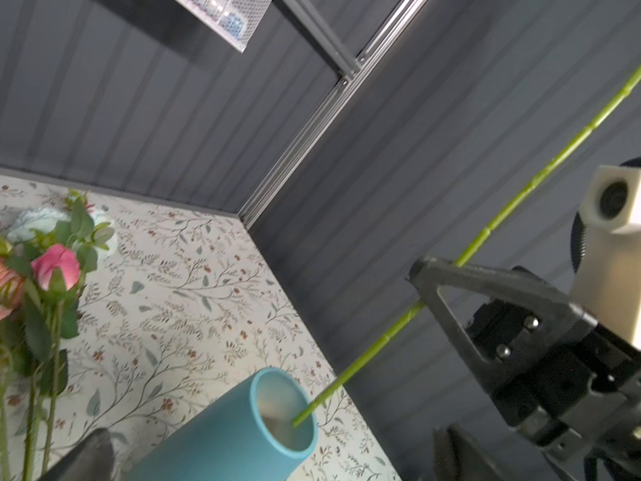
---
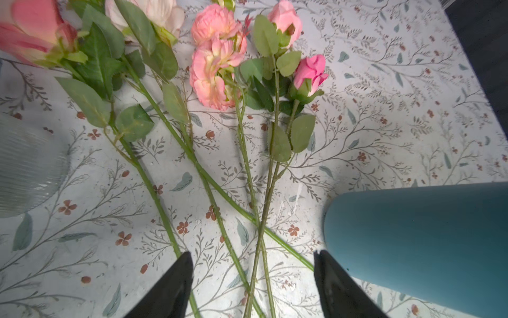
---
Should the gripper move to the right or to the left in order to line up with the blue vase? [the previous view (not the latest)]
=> left
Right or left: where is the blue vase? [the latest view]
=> right
